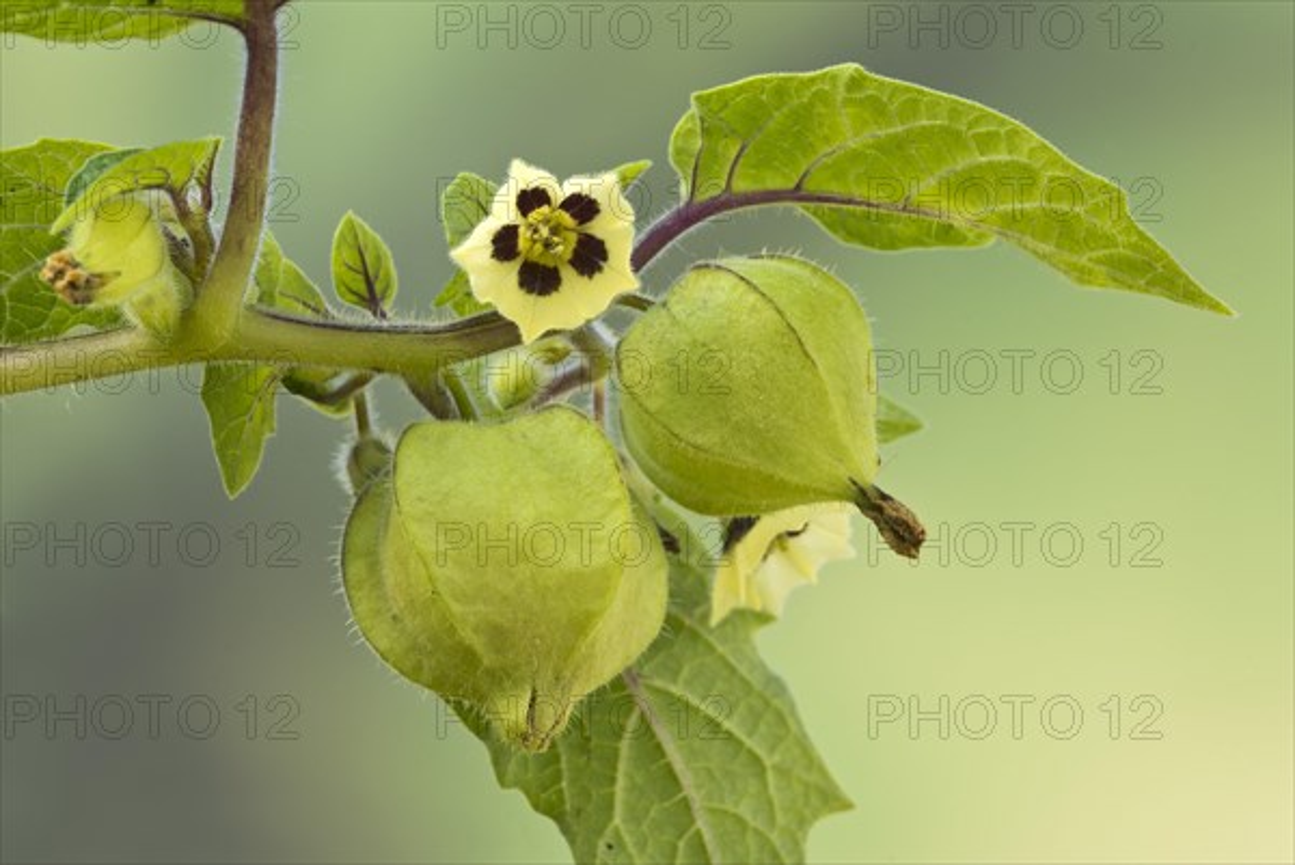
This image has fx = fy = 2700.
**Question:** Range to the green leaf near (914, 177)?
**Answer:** 264 mm

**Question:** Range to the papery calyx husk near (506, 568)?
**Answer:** 236 mm

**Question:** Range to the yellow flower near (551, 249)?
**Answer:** 253 mm

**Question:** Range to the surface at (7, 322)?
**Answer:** 271 mm

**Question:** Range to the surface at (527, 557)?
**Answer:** 236 mm

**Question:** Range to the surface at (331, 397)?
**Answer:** 264 mm

